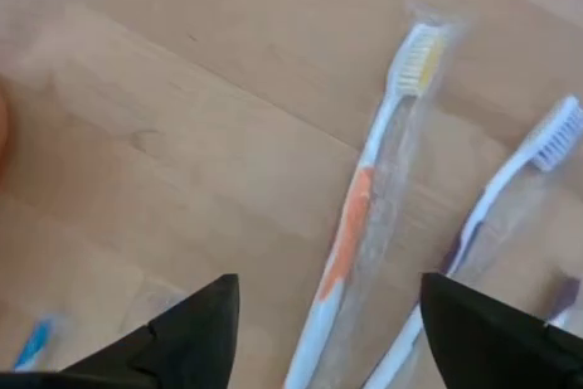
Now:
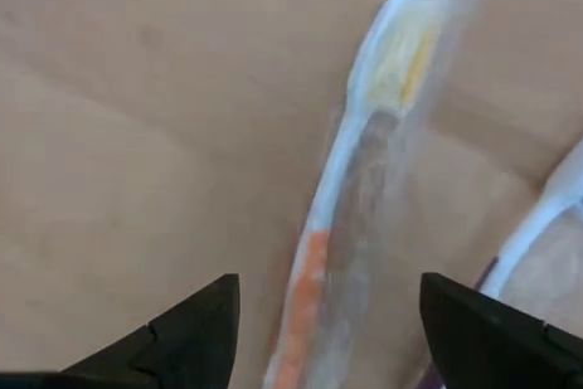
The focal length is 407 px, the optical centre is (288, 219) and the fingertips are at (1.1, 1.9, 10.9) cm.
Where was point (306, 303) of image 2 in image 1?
[356, 213]
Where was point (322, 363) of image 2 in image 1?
[365, 257]
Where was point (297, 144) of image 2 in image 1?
[355, 112]
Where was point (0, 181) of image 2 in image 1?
[174, 132]
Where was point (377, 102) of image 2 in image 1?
[404, 89]
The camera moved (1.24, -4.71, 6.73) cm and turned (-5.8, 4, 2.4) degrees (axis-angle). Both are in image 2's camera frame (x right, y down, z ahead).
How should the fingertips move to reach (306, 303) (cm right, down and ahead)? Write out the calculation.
In image 1: (356, 213)
Lens distortion: small
Without the rotation = (356, 213) rotated by (5.8, -4, -2.4) degrees = (326, 170)
Shift in y = 170 − 303 = -133 px
Pixels from centre = 170 − 219 = -49 px
Depth = (focal length × move down − pixels from centre × move ahead) / shift = (407 × (-4.71) − (-49) × 6.73) / (-133) = (-1916.97 − (-329.77)) / (-133) = -1587.2 / (-133) = 11.9 cm
Right of the camera = (x − centre x) × depth / focal length = (306 − 288) × 11.9 / 407 = 0.5 cm
Down from the camera = (y − centre y) × depth / focal length = (303 − 219) × 11.9 / 407 = 2.5 cm
Offset = (right, down, depth) − fingertips = (0.5, 2.5, 11.9) − (1.1, 1.9, 10.9) = (-0.6, 0.6, 1.0) cm
Between the fingers? maybe
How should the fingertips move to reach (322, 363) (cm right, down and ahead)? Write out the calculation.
In image 1: (365, 257)
Lens distortion: small
Without the rotation = (365, 257) rotated by (5.8, -4, -2.4) degrees = (336, 213)
Shift in y = 213 − 363 = -150 px
Pixels from centre = 213 − 219 = -6 px
Depth = (focal length × move down − pixels from centre × move ahead) / shift = (407 × (-4.71) − (-6) × 6.73) / (-150) = (-1916.97 − (-40.38)) / (-150) = -1876.59 / (-150) = 12.5 cm
Right of the camera = (x − centre x) × depth / focal length = (322 − 288) × 12.5 / 407 = 1.0 cm
Down from the camera = (y − centre y) × depth / focal length = (363 − 219) × 12.5 / 407 = 4.4 cm
Offset = (right, down, depth) − fingertips = (1.0, 4.4, 12.5) − (1.1, 1.9, 10.9) = (-0.1, 2.5, 1.6) cm
Between the fingers? no
